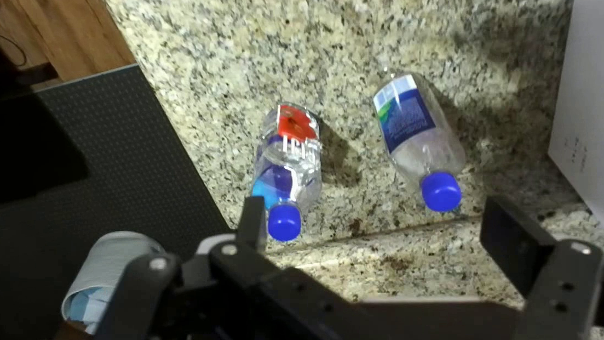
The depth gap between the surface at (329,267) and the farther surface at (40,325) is 72.3 inches.
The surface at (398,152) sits 14.6 inches from the camera.
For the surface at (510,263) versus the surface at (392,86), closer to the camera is the surface at (510,263).
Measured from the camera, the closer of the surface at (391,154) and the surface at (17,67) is the surface at (391,154).
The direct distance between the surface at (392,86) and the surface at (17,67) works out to 56.5 inches.
